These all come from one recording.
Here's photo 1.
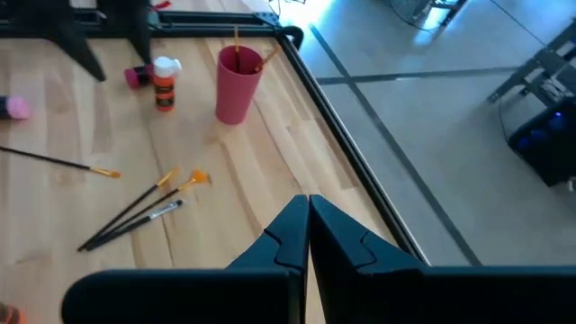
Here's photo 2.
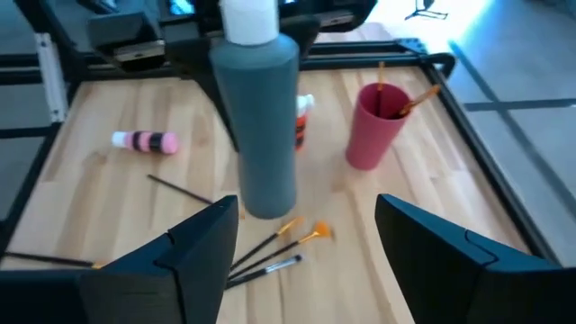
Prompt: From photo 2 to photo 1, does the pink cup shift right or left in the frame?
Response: Left.

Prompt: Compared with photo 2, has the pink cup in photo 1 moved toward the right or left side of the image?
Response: Left.

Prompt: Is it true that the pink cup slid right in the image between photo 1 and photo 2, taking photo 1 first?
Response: Yes.

